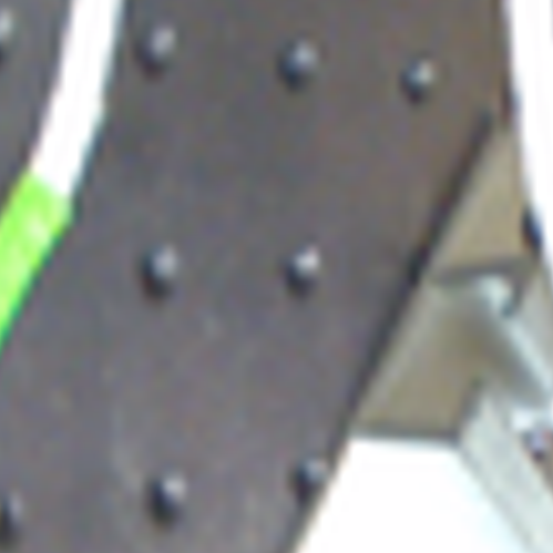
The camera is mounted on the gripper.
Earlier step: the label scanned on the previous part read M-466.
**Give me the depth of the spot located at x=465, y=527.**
~16.5 cm

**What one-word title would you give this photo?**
Studs

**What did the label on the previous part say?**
It read M-466.

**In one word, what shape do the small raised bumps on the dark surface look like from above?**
Round

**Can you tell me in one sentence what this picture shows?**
A blurry close-up of a dark surface dotted with small raised bumps, with a white and bright green strip on the left and pale grey and beige parts on the right.

